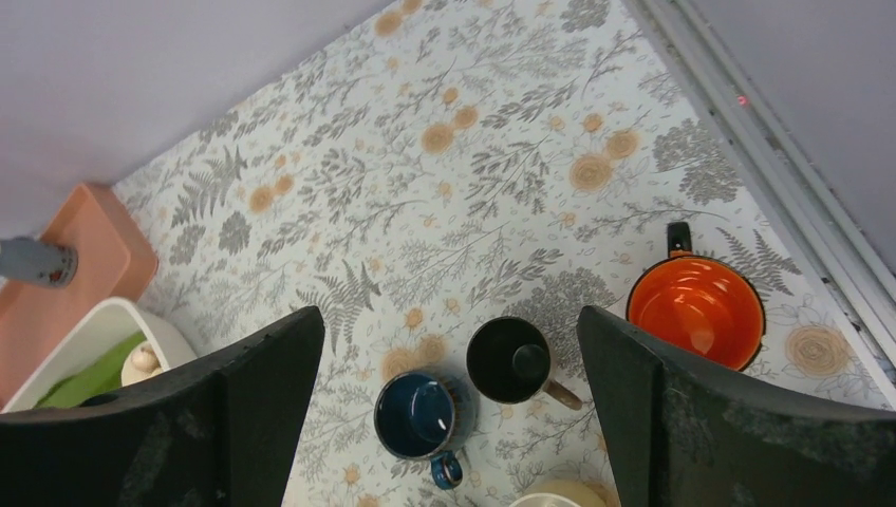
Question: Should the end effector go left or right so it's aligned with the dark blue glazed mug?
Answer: left

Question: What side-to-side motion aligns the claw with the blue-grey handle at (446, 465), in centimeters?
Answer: left: 0.4 cm

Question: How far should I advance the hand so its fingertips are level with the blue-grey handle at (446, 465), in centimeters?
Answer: 3.2 cm

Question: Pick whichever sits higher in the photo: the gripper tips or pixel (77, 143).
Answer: pixel (77, 143)

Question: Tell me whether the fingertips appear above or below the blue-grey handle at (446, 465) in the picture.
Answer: above

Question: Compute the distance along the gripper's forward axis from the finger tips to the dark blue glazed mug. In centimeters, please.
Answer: 9.3 cm

